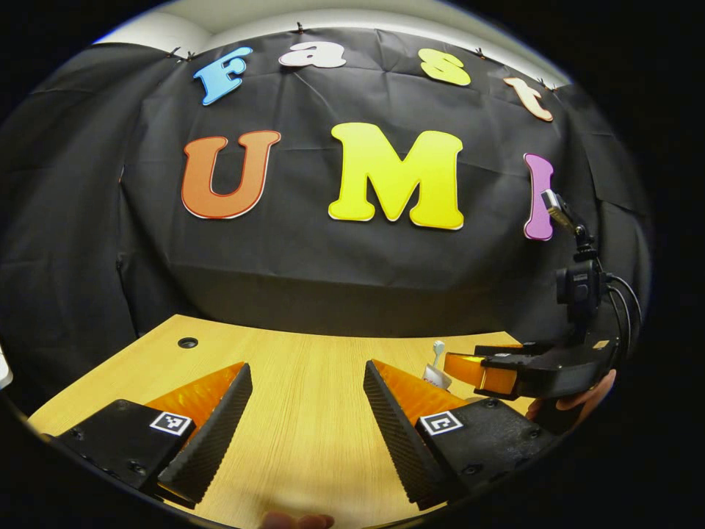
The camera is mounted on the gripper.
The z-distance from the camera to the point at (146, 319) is 48.2 centimeters.
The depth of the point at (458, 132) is 50.9 centimeters.
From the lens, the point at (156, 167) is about 42.5 centimeters away.
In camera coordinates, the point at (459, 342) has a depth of 56.5 centimeters.
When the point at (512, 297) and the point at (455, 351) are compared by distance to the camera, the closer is the point at (455, 351).
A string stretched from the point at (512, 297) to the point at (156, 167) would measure 111.9 centimeters.
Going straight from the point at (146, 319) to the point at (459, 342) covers 91.2 centimeters.
